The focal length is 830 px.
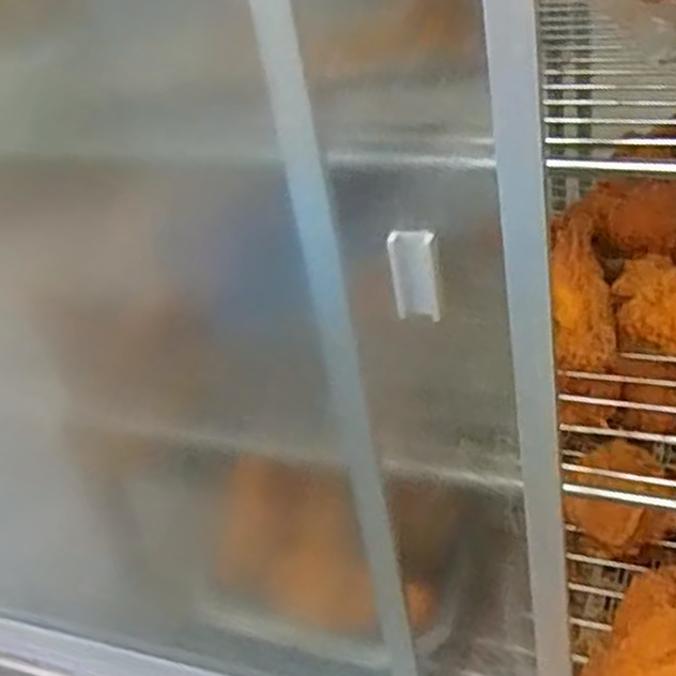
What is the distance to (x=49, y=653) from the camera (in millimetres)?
677

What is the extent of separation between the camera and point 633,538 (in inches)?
22.45

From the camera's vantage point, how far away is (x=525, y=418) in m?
0.337

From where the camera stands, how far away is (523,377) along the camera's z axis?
0.324 metres

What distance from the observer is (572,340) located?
0.513m

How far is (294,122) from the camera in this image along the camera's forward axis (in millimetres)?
311

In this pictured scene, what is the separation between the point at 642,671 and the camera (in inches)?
18.76

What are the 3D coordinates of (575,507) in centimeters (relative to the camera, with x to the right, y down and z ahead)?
(17.8, 12.1, 59.7)

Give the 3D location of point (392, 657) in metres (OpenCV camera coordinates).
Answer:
(0.037, 0.185, 0.506)

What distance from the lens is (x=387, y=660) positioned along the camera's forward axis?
0.509 m

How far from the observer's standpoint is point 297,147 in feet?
1.040
